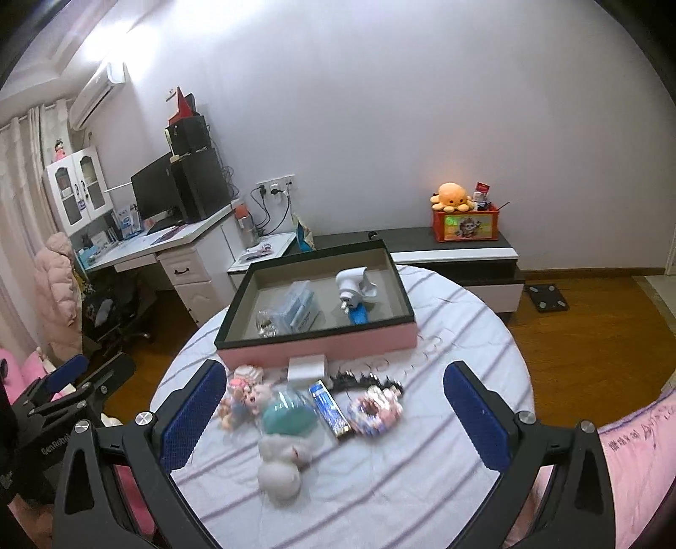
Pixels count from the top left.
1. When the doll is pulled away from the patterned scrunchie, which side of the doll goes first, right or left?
left
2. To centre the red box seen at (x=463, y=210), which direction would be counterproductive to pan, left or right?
left
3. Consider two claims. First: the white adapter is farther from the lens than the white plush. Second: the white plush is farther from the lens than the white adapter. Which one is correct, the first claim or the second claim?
the first claim
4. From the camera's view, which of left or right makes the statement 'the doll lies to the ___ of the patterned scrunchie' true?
left
